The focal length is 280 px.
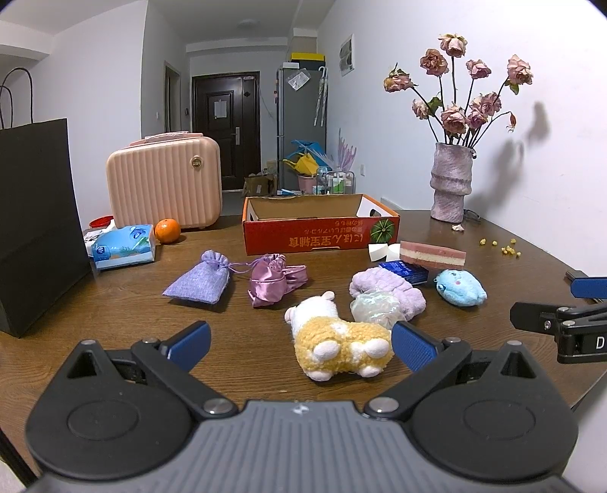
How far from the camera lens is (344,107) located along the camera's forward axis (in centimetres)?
240.5

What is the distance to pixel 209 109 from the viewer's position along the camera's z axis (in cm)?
428.8

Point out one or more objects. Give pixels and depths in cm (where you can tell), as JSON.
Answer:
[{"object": "pink suitcase", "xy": [165, 186], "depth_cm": 64.3}, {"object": "blue plush", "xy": [461, 287], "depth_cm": 38.2}, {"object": "open red cardboard box", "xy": [323, 237], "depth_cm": 57.7}, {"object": "clear crinkled pouch", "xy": [374, 307]}, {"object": "pink layered sponge", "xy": [433, 255], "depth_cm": 41.9}, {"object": "orange", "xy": [167, 230], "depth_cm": 61.5}]

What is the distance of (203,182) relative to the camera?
66.1 centimetres

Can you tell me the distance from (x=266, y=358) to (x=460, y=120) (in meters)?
0.658

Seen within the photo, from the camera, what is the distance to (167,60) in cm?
280.3

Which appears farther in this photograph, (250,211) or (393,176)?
(393,176)

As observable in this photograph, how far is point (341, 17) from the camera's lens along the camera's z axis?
2.070 m

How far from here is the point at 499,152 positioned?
756mm

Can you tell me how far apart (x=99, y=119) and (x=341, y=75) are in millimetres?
2519

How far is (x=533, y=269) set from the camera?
0.503 meters

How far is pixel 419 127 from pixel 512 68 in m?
0.831

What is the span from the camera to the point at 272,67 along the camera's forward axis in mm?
4155

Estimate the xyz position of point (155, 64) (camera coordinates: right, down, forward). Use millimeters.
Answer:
(-1711, -2209, 2436)

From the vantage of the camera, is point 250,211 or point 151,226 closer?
point 151,226

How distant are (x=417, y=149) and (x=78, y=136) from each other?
10.551ft

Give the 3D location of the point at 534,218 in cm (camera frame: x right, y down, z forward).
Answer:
(70.3, -10.8, 64.1)

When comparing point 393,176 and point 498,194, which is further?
point 393,176
